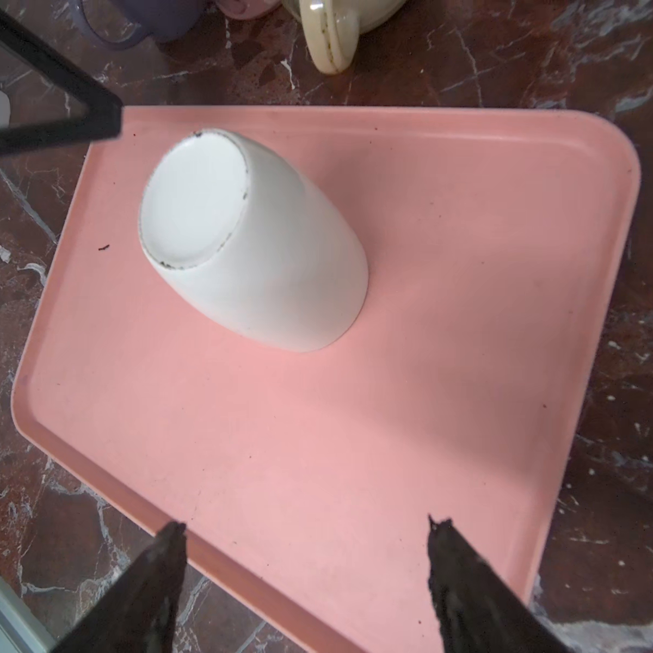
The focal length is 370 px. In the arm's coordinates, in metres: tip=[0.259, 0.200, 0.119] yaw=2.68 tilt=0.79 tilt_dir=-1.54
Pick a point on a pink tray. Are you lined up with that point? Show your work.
Pink tray: at (303, 454)
Spot straight below the gripper: (388, 475)
Error right in the image ≈ -0.048 m
Error up in the image ≈ 0.007 m
Image right, in the arm's axes = (cos(yaw), sin(yaw)) = (cos(2.68), sin(2.68)) = (-0.895, 0.445)
Image up, in the arm's axes = (-sin(yaw), cos(yaw)) = (-0.445, -0.895)
Move = error right · image right + error up · image up = -0.048 · (-0.895, 0.445) + 0.007 · (-0.445, -0.895) = (0.040, -0.028) m
Goal = tip + move = (0.259, 0.200) + (0.040, -0.028) = (0.299, 0.172) m
Length of the move = √(0.040² + (-0.028)²) = 0.049 m
Lined up (within 0.02 m)? 0.049 ≥ 0.02, so no
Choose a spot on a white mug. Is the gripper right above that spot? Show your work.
White mug: at (252, 246)
Spot straight below the gripper: (388, 475)
Error right in the image ≈ -0.024 m
Error up in the image ≈ 0.083 m
Image right, in the arm's axes = (cos(yaw), sin(yaw)) = (cos(2.68), sin(2.68)) = (-0.895, 0.445)
Image up, in the arm's axes = (-sin(yaw), cos(yaw)) = (-0.445, -0.895)
Move = error right · image right + error up · image up = -0.024 · (-0.895, 0.445) + 0.083 · (-0.445, -0.895) = (-0.015, -0.085) m
Goal = tip + move = (0.259, 0.200) + (-0.015, -0.085) = (0.244, 0.115) m
Length of the move = √((-0.015)² + (-0.085)²) = 0.086 m
Lined up (within 0.02 m)? 0.086 ≥ 0.02, so no
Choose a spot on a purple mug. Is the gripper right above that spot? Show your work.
Purple mug: at (158, 21)
Spot straight below the gripper: (388, 475)
Error right in the image ≈ -0.166 m
Error up in the image ≈ 0.322 m
Image right, in the arm's axes = (cos(yaw), sin(yaw)) = (cos(2.68), sin(2.68)) = (-0.895, 0.445)
Image up, in the arm's axes = (-sin(yaw), cos(yaw)) = (-0.445, -0.895)
Move = error right · image right + error up · image up = -0.166 · (-0.895, 0.445) + 0.322 · (-0.445, -0.895) = (0.005, -0.362) m
Goal = tip + move = (0.259, 0.200) + (0.005, -0.362) = (0.264, -0.162) m
Length of the move = √(0.005² + (-0.362)²) = 0.362 m
Lined up (within 0.02 m)? 0.362 ≥ 0.02, so no
